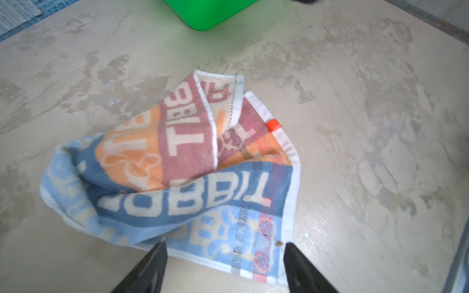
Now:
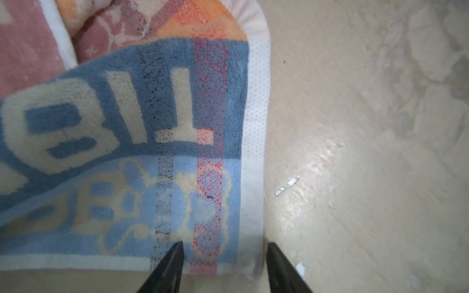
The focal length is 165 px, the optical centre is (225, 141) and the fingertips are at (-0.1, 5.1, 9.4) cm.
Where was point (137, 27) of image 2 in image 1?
[237, 143]
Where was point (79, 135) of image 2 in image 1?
[225, 193]
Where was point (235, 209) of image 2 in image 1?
[278, 244]
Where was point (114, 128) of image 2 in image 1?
[235, 192]
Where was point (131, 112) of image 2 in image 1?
[244, 186]
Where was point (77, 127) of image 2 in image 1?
[227, 190]
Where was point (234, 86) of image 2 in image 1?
[285, 183]
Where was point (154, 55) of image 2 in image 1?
[259, 167]
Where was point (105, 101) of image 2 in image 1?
[239, 182]
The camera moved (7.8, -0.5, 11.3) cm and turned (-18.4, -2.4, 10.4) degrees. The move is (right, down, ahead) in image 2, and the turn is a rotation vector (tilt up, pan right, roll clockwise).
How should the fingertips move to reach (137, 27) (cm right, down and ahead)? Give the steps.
In image 1: (237, 143)
Lens distortion: small
Corrected for the turn = (237, 143) rotated by (18.4, 2.4, -10.4) degrees = (240, 85)
Shift in x = 240 − 137 = 103 px
Pixels from centre = 240 − 225 = 15 px
Depth = (focal length × move right − pixels from centre × move ahead) ÷ shift = (165 × 7.8 − 15 × 11.3) ÷ 103 = (1287 − 169.5) ÷ 103 = 1117.5 ÷ 103 = 10.8 cm
Right of the camera ≈ -5.7 cm
Down from the camera ≈ -7.0 cm
Offset = (right, down, depth) − fingertips = (-5.7, -7.0, 10.8) − (-0.1, 5.1, 9.4) = (-5.6, -12.1, 1.4) cm
Is that point where the fingertips would close? no
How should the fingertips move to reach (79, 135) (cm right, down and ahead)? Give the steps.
In image 1: (225, 193)
Lens distortion: small
Corrected for the turn = (225, 193) rotated by (18.4, 2.4, -10.4) degrees = (236, 137)
Shift in x = 236 − 79 = 157 px
Pixels from centre = 236 − 225 = 11 px
Depth = (focal length × move right − pixels from centre × move ahead) ÷ shift = (165 × 7.8 − 11 × 11.3) ÷ 157 = (1287 − 124.3) ÷ 157 = 1162.7 ÷ 157 = 7.4 cm
Right of the camera = (x − centre x) × depth ÷ focal length = (79 − 225) × 7.4 ÷ 165 = -6.5 cm
Down from the camera = (y − centre y) × depth ÷ focal length = (135 − 141) × 7.4 ÷ 165 = -0.3 cm
Offset = (right, down, depth) − fingertips = (-6.5, -0.3, 7.4) − (-0.1, 5.1, 9.4) = (-6.4, -5.4, -2.0) cm
Is that point where the fingertips would close? no
